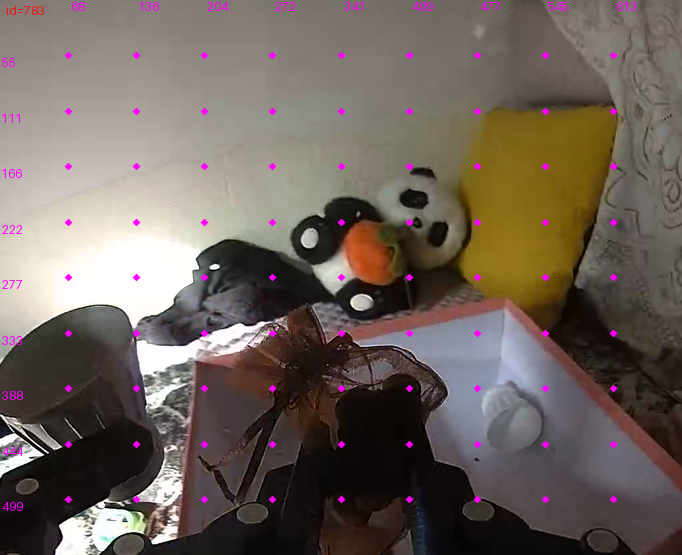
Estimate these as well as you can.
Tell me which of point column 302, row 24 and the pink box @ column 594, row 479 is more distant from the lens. Point column 302, row 24
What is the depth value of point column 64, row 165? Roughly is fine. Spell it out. Six hundred fifty millimetres
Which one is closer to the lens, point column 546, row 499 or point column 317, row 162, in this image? Point column 546, row 499
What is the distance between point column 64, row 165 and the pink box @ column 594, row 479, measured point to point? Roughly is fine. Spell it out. Nine hundred thirty-one millimetres
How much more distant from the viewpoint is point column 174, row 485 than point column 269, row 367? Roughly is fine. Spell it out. Two hundred sixty-nine millimetres
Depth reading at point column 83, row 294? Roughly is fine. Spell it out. Seven hundred forty-four millimetres
